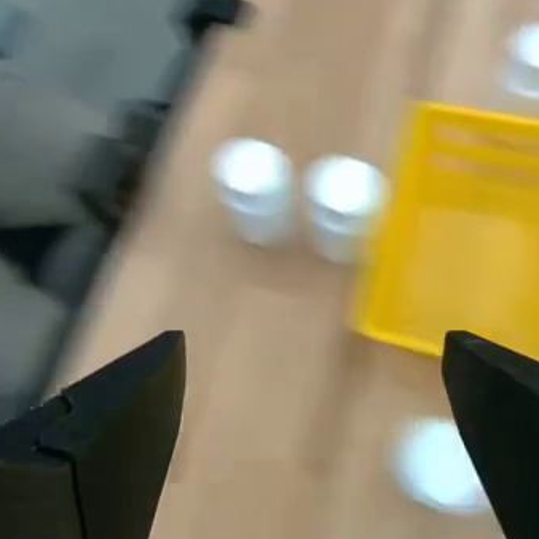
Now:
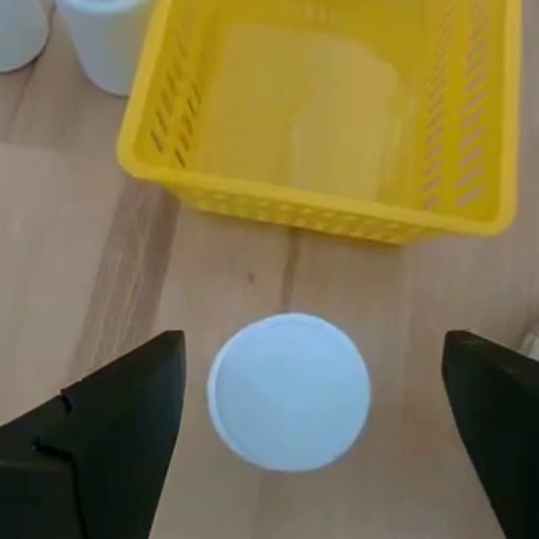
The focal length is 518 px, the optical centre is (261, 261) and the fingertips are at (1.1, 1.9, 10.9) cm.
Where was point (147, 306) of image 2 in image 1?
[343, 401]
